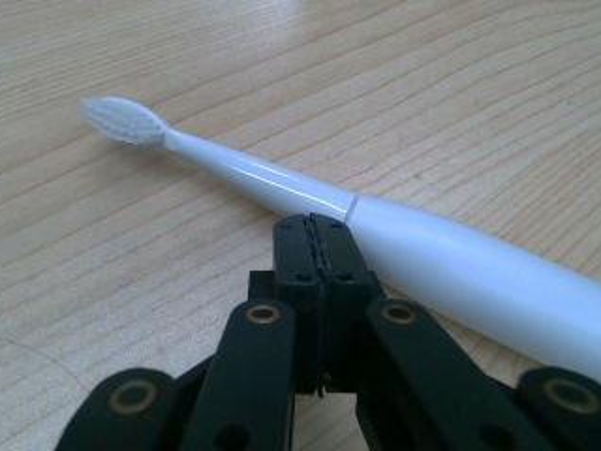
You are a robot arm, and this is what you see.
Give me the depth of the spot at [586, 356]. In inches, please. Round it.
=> 4 inches.
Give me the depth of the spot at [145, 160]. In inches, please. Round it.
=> 5 inches.
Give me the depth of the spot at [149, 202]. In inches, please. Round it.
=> 5 inches.
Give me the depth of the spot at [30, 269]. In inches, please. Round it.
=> 4 inches.
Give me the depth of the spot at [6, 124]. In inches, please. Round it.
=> 5 inches.
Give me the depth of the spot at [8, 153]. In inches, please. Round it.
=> 5 inches.
